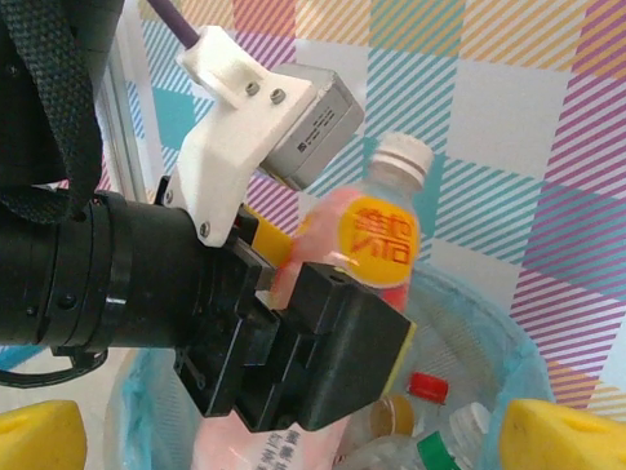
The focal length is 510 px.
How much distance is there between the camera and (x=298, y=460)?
22.3cm

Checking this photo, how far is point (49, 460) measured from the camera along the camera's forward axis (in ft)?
0.259

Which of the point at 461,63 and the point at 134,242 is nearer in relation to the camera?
the point at 134,242

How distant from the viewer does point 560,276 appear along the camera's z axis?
45.6 centimetres

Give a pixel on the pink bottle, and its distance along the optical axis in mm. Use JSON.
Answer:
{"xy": [374, 235], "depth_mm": 218}

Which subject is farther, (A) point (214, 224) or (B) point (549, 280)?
(B) point (549, 280)

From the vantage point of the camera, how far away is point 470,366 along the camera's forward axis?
0.391 metres

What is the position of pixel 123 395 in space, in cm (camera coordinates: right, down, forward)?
(-11.4, 9.7, 29.8)

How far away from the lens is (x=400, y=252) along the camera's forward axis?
0.731 feet

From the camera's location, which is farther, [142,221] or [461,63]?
[461,63]

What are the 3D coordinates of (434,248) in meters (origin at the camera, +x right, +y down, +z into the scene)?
(0.123, 0.014, 0.525)

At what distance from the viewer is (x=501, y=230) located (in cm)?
47.2

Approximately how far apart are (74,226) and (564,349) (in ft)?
1.513

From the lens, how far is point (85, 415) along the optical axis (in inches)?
24.77

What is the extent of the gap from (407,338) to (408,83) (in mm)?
325

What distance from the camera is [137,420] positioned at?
11.15 inches

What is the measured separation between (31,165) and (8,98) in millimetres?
19

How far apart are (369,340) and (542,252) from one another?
32.7 cm
